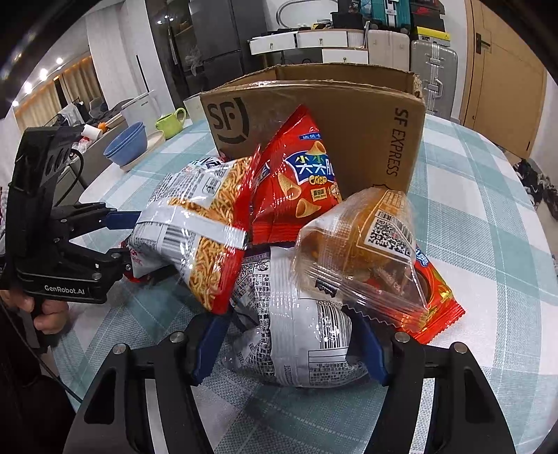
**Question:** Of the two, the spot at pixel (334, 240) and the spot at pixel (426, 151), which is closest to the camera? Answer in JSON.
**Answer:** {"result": "spot at pixel (334, 240)"}

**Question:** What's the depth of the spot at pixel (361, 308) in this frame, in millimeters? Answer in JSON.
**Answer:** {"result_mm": 81}

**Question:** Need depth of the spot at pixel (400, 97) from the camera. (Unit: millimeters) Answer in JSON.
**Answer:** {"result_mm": 92}

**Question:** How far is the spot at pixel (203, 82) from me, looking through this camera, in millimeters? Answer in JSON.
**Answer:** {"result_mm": 1797}

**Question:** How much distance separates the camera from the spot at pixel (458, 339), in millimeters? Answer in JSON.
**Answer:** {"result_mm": 97}

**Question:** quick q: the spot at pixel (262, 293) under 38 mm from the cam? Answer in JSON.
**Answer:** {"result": false}

